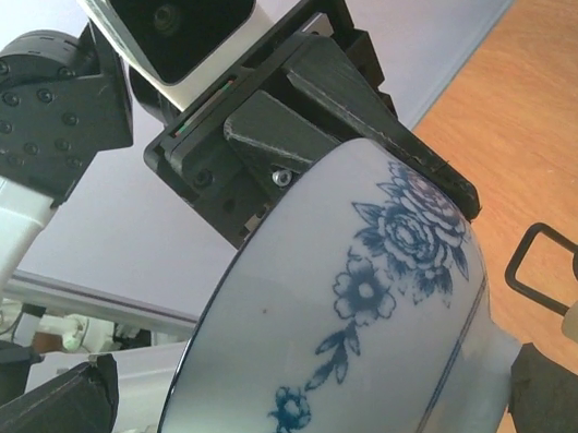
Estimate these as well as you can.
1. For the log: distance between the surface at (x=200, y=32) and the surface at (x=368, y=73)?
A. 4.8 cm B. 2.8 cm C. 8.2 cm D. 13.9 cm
C
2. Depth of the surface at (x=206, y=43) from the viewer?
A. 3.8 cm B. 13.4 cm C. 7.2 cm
B
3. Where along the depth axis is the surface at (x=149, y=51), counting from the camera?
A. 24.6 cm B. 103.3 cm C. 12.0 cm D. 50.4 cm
C
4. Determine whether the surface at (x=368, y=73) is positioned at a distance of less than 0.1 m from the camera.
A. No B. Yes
A
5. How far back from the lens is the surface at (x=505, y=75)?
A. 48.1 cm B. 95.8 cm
A
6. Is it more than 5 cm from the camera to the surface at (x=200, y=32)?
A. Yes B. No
A
